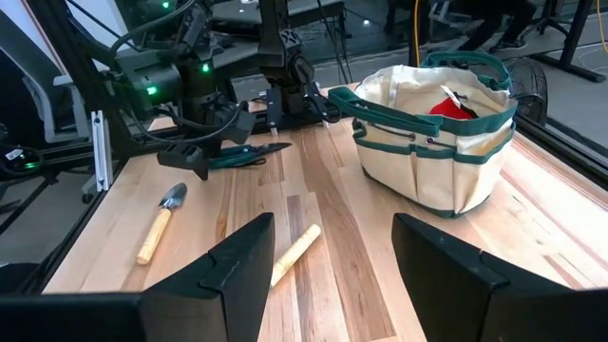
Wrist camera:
If pixel rows were numbered from the bottom of the photo upward, which of the handle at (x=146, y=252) or the wooden-handled trowel would sit on a higher-numbered row? the wooden-handled trowel
With a dark bar growing down from the image's top, would the handle stay uncovered longer than the wooden-handled trowel? yes
To look directly at the handle, should a person sharing the camera's viewpoint turn left or right? left
Does the wooden-handled trowel lie within pixel columns 0 to width / 2? yes
